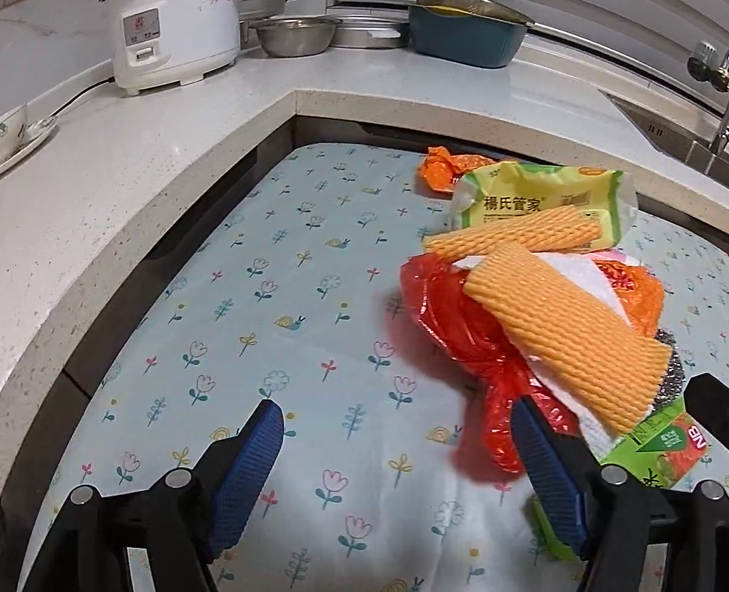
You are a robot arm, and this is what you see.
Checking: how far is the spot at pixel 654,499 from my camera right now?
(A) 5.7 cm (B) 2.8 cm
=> A
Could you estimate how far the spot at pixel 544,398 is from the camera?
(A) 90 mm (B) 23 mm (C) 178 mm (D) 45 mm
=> C
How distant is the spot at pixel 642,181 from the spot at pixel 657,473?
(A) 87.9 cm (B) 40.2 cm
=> B
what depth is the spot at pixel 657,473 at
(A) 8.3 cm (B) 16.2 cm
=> B
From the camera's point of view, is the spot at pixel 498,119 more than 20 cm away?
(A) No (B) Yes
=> B
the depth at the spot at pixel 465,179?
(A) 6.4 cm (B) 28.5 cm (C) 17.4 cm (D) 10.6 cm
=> B
